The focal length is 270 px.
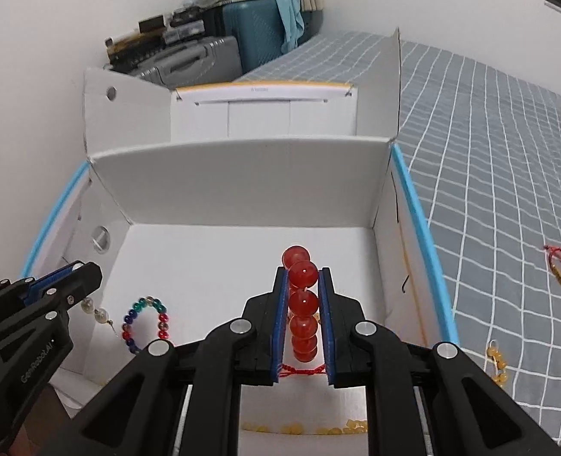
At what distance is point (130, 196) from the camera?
28.9cm

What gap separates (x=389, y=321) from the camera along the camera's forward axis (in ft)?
0.686

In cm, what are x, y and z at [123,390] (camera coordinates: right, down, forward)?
(-4.1, 4.2, 5.0)

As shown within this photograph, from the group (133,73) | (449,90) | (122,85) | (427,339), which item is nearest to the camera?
(427,339)

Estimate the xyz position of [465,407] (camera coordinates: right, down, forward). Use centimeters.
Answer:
(4.0, 4.2, 3.9)

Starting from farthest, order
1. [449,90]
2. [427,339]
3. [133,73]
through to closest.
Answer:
[449,90]
[133,73]
[427,339]

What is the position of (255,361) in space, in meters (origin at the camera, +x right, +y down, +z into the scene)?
(-0.007, 0.037, 0.067)

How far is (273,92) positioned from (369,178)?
0.882ft

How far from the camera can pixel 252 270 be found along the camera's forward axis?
277 mm

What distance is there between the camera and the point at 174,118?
43.7cm

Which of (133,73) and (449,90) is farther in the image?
(449,90)

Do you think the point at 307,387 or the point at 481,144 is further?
the point at 481,144

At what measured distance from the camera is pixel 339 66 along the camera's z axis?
0.726m

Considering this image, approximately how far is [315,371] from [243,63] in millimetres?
904

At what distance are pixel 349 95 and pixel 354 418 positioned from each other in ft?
1.486

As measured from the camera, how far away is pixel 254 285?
10.43 inches

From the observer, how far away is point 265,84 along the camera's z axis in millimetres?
409

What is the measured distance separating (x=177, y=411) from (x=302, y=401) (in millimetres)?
168

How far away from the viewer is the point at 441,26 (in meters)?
0.664

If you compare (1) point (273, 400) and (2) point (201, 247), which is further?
(2) point (201, 247)

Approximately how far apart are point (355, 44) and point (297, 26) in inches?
9.50

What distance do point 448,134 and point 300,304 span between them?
0.511 meters

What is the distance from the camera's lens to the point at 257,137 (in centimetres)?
22.1
